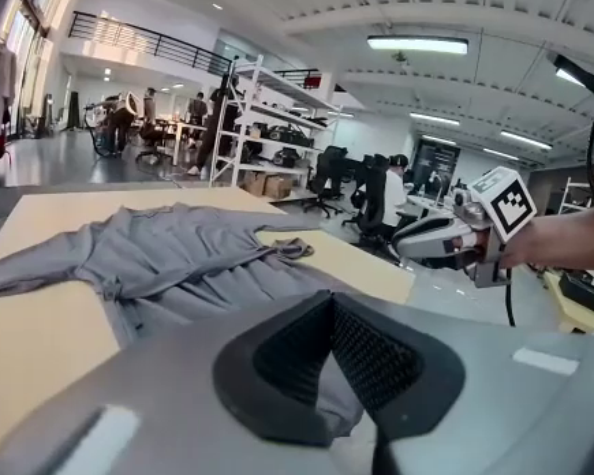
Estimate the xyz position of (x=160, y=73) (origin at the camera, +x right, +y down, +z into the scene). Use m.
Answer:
(-4.909, -5.201, 5.035)

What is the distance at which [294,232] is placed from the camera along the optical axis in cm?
76.2

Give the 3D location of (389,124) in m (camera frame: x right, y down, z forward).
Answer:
(2.290, -2.763, 4.260)

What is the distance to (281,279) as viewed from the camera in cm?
47.7

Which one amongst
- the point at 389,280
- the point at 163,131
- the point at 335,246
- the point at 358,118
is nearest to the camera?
the point at 389,280

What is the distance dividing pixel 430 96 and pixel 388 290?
4.863m

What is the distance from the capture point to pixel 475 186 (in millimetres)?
225

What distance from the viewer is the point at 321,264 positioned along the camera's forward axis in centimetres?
60.7

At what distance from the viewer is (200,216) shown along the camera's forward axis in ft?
2.265

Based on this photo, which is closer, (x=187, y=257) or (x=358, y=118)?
(x=187, y=257)

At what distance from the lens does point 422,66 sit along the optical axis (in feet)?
7.237

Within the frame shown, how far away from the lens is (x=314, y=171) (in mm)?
3430

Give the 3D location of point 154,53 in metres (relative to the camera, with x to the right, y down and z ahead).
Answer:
(-5.024, -5.636, 4.513)

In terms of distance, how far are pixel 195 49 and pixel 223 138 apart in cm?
647.4

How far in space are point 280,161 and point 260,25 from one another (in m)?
2.123

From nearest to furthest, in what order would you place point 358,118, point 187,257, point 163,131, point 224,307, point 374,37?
point 224,307 < point 187,257 < point 374,37 < point 163,131 < point 358,118

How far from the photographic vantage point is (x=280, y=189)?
3006mm

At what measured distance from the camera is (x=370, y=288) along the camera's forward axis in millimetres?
532

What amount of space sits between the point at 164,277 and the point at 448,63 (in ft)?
12.574

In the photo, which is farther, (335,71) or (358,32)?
(335,71)

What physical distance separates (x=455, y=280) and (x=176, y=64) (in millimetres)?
9496

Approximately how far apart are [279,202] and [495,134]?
5348mm

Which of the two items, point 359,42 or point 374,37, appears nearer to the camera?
point 374,37
